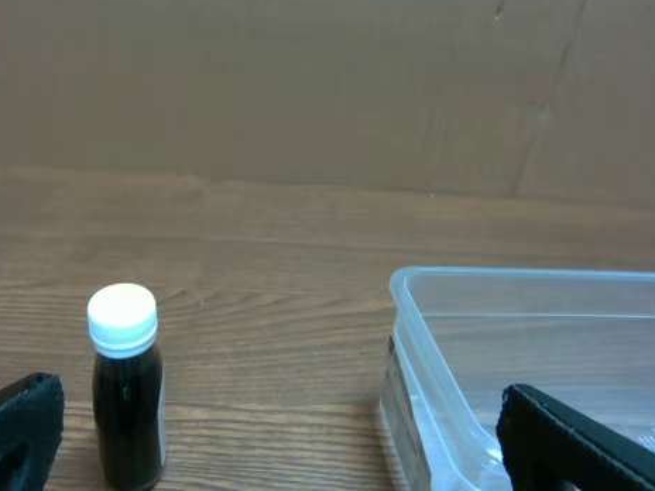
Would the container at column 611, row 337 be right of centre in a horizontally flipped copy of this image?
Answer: No.
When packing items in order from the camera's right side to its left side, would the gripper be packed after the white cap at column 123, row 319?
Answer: No.
